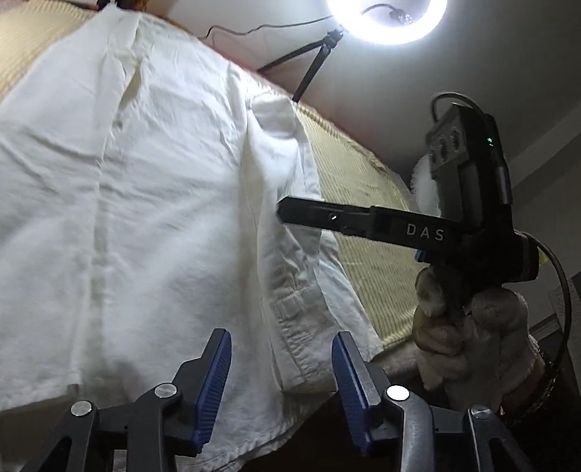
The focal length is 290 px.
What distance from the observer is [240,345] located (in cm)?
16.3

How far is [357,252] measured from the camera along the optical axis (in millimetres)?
352

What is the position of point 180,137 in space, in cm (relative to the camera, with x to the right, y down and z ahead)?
(-9.9, -9.1, 24.3)

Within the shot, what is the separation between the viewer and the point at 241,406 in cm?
13.9

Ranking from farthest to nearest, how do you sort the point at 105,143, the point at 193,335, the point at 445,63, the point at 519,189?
1. the point at 519,189
2. the point at 445,63
3. the point at 105,143
4. the point at 193,335

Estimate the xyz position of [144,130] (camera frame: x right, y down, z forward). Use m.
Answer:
(-0.121, -0.091, 0.213)

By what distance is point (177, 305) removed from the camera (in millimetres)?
147

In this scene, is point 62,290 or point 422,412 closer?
point 422,412

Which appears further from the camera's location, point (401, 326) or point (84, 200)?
point (401, 326)

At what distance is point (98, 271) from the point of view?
0.124 metres

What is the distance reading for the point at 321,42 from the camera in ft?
1.709

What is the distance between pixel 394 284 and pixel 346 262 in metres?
0.101

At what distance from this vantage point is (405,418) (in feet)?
0.203

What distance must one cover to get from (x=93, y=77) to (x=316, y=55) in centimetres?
47.4

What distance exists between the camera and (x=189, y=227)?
18.9 centimetres

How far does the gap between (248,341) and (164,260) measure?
71mm

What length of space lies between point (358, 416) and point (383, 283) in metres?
0.298

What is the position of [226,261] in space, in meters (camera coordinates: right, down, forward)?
(-0.043, 0.017, 0.193)

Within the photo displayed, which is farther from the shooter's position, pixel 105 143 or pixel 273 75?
pixel 273 75

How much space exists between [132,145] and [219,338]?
0.552 ft

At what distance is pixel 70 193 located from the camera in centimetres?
13.3

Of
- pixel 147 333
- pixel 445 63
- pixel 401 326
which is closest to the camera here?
pixel 147 333

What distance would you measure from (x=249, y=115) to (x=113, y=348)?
31.3 cm
